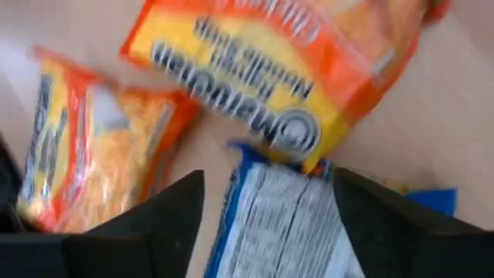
Q: Are my fingertips within 1 centimetre of the blue packet @ (282, 220)? Return a boolean.
A: false
